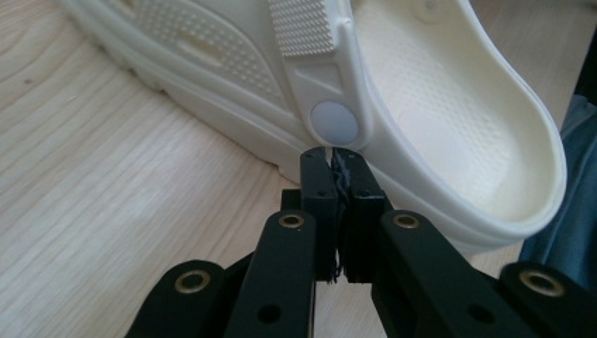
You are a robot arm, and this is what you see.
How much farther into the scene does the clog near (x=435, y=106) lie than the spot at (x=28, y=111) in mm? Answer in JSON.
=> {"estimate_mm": 50}
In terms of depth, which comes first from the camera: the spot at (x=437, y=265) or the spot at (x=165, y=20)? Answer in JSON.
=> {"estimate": "spot at (x=437, y=265)"}
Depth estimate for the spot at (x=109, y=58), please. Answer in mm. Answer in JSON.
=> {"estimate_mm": 136}
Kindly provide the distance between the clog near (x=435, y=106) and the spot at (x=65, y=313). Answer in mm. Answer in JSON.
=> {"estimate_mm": 192}
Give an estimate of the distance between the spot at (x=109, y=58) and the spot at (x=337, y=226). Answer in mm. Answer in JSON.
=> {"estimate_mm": 127}
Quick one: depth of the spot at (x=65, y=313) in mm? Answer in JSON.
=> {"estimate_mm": 107}
